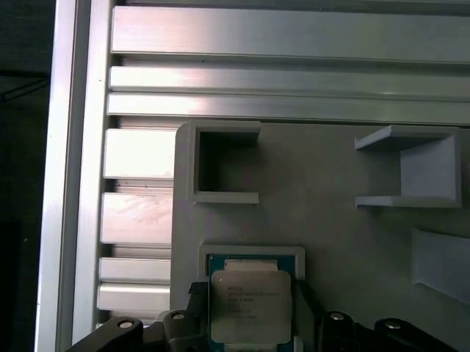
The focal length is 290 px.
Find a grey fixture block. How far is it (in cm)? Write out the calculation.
Position in the image: (428, 149)
Edge pixels: (407, 126), (407, 207)
Size in pixels = 207 - 126 = 81 px
Physical size: about 3.8 cm
Depth = focal length * physical size / size in pixels = 290 * 3.8 / 81 = 13.6 cm
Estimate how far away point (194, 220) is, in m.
0.17
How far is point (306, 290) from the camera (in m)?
0.14
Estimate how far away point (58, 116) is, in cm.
18.1
